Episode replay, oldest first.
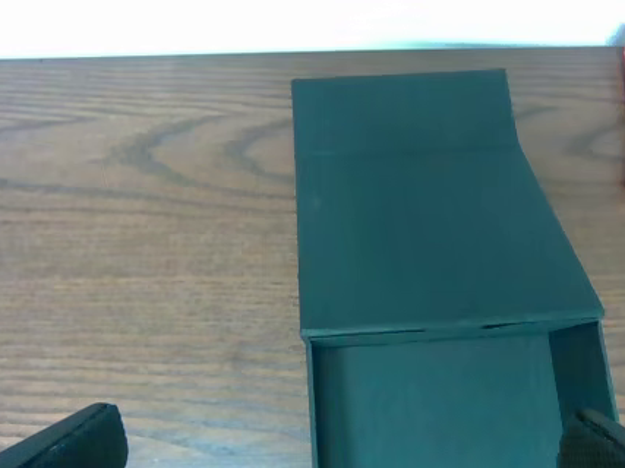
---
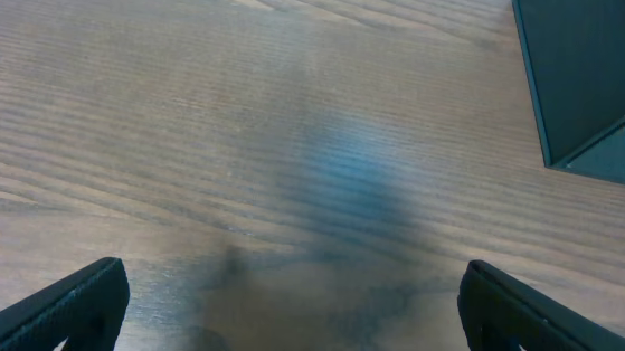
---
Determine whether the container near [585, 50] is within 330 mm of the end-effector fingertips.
Yes
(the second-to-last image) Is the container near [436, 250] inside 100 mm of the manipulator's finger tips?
No
